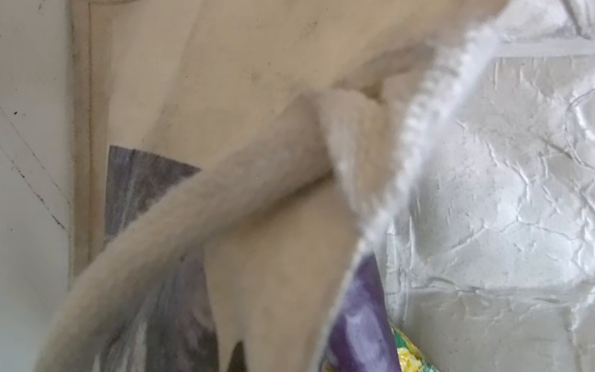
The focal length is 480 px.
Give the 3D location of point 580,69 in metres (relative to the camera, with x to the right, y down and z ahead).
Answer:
(0.132, -0.052, 0.223)

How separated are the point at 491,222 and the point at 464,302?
0.194 ft

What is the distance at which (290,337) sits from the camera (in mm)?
82

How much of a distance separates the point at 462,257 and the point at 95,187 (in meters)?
0.238

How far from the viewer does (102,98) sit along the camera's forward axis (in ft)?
0.960

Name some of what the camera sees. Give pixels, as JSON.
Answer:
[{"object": "purple eggplant", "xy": [370, 353]}]

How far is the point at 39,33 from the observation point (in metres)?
0.277

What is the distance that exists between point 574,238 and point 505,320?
66 mm

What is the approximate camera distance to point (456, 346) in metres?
0.329

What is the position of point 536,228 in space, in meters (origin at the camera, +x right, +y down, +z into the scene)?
(0.140, 0.021, 0.295)

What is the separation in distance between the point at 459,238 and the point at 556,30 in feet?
0.542

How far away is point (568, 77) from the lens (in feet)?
0.755

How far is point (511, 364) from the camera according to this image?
315 millimetres

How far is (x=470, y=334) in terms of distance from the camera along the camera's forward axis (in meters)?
0.328

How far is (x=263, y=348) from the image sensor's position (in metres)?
0.085
